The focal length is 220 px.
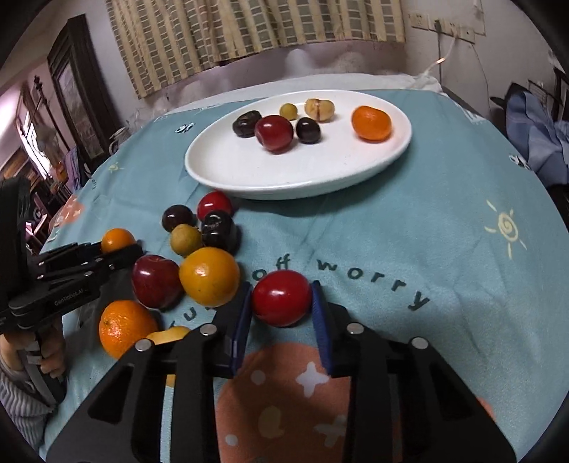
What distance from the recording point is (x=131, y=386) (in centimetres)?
4.2

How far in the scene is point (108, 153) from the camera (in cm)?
112.4

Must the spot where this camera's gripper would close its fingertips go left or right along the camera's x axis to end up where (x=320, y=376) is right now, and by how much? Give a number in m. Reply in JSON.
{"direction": "right", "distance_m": 0.019}

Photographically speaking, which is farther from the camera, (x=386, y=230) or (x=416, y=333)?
(x=386, y=230)

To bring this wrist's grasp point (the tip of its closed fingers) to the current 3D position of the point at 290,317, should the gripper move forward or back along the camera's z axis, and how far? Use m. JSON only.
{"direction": "back", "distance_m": 0.024}

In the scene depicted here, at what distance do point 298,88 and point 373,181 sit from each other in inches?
14.85

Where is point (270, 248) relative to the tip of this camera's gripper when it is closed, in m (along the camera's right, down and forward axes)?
(-0.009, -0.026, 0.024)

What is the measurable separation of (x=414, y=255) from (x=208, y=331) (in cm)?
12.2

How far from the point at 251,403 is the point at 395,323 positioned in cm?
8.7

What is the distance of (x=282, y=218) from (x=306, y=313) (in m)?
0.08

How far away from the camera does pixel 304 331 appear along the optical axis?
0.11 meters

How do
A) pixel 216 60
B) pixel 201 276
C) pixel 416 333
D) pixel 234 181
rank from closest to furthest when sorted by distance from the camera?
1. pixel 416 333
2. pixel 201 276
3. pixel 234 181
4. pixel 216 60

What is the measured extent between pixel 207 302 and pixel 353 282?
0.285 feet

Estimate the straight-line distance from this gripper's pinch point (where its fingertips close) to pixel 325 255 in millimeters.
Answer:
37

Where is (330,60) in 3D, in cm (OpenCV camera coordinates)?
(21.8, -77.7, 74.3)

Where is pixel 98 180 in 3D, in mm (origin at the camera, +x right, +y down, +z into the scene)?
(-439, -124, 374)

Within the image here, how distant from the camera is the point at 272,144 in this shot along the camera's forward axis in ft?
0.71

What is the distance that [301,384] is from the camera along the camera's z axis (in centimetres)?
9.2

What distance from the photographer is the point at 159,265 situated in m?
0.13

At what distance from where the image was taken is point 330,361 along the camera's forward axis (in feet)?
0.22

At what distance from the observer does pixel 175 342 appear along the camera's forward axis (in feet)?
0.24

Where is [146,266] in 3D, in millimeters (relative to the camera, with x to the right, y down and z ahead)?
(-92, 23, 127)

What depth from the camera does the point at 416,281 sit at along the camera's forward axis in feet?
0.35

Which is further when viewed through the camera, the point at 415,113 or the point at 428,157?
the point at 415,113

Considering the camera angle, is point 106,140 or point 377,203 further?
point 106,140

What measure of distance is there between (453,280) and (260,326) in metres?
0.12

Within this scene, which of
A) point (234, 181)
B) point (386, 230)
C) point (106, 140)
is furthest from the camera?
point (106, 140)
